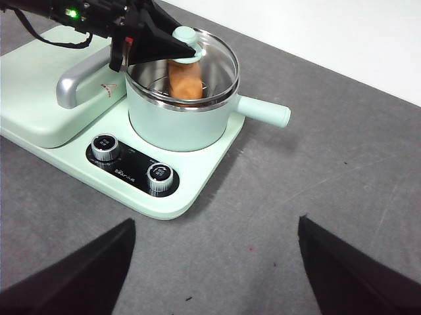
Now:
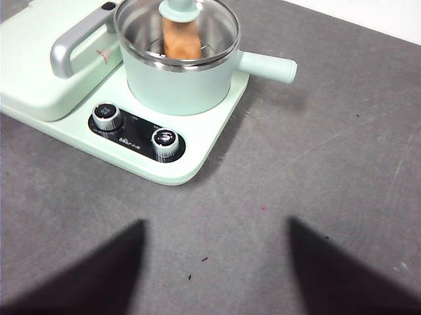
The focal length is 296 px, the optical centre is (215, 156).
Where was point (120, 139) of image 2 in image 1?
[116, 170]
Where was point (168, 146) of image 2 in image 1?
[163, 181]
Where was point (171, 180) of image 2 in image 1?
[161, 215]
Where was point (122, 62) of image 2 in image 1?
[124, 96]
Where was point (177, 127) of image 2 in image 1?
[173, 163]
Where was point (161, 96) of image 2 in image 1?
[160, 132]
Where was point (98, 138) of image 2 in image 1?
[93, 168]
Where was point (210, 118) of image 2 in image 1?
[205, 156]
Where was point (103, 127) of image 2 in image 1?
[100, 158]
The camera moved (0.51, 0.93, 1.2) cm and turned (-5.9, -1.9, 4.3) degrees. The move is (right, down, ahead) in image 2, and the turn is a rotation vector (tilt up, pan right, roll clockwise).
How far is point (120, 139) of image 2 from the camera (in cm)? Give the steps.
In image 1: (116, 170)
Lens distortion: small
Without the rotation = (116, 170) rotated by (5.9, 1.9, -4.3) degrees = (127, 146)
Disparity in x = 127 − 120 = 7 px, too small to triangulate
Depth by eye ≈ 37.8 cm
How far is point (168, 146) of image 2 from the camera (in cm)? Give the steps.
In image 1: (163, 181)
Lens distortion: small
Without the rotation = (163, 181) rotated by (5.9, 1.9, -4.3) degrees = (174, 154)
Disparity in y = 154 − 146 = 8 px, too small to triangulate
Depth by eye ≈ 36.0 cm
